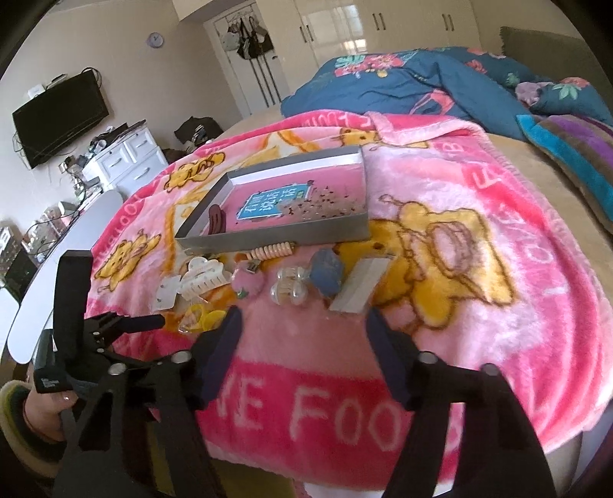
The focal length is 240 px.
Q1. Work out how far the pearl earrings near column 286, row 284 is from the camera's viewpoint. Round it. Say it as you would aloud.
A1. twenty-three centimetres

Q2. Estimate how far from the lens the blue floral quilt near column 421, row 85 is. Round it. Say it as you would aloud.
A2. forty-seven centimetres

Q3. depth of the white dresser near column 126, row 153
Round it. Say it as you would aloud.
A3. one hundred fifteen centimetres

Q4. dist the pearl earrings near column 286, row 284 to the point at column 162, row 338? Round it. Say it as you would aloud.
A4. eighteen centimetres

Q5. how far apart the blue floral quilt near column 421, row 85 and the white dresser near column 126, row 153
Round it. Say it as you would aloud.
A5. one hundred seventy centimetres

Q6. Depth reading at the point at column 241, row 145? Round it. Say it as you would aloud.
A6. sixty-nine centimetres

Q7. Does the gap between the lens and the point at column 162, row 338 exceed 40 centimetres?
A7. no

